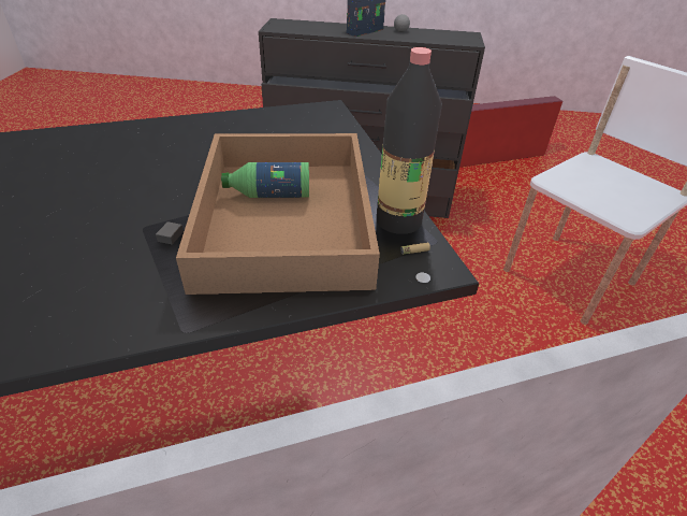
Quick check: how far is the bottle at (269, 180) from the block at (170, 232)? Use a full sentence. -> The distance from the bottle at (269, 180) to the block at (170, 232) is 20.6 cm.
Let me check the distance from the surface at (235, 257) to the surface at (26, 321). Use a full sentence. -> The surface at (235, 257) and the surface at (26, 321) sit about 31.7 cm from each other.
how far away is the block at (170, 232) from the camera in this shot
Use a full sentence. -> The distance between the lens and the block at (170, 232) is 82.7 cm.
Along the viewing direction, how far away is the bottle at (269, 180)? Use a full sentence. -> From the lens, the bottle at (269, 180) is about 89.7 cm away.
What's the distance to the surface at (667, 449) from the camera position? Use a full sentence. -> The depth at the surface at (667, 449) is 148.4 cm.
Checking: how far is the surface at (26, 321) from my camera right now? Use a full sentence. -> In this image, the depth of the surface at (26, 321) is roughly 68.8 cm.
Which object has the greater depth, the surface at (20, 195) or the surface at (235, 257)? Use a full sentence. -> Ranking the surface at (20, 195) and the surface at (235, 257) by depth, the farther comes out as the surface at (20, 195).
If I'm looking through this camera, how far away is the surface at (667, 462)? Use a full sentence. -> In camera coordinates, the surface at (667, 462) has a depth of 145.2 cm.
